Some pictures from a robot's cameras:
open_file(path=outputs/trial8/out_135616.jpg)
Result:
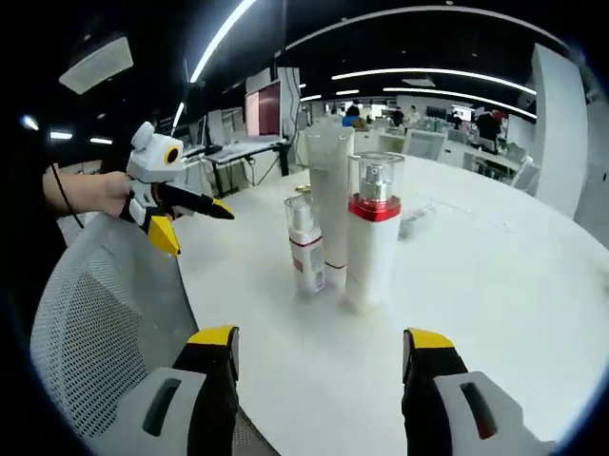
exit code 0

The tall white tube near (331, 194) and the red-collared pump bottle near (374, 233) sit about 2.5in from each other.
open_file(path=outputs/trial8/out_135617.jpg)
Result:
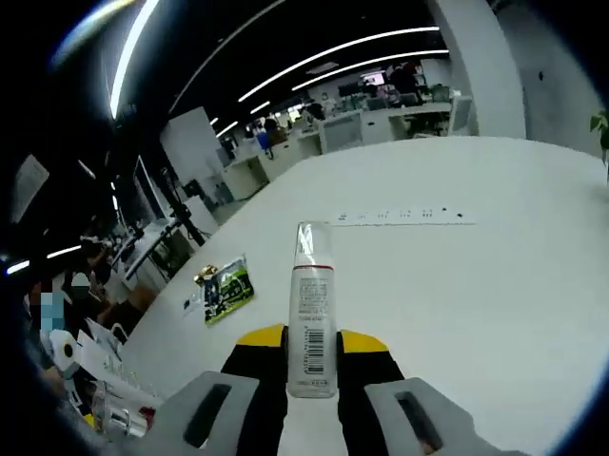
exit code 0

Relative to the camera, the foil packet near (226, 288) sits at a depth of 14.0in.
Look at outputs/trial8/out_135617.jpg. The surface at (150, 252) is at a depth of 18.5in.
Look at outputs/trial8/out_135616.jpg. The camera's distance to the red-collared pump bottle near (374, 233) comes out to 6.1in.
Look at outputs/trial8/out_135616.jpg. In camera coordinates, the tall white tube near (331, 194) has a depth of 7.6in.
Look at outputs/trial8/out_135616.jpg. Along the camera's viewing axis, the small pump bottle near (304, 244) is 7.7in out.
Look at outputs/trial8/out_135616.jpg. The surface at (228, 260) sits 12.6in from the camera.
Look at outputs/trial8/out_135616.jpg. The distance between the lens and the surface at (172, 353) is 6.7in.
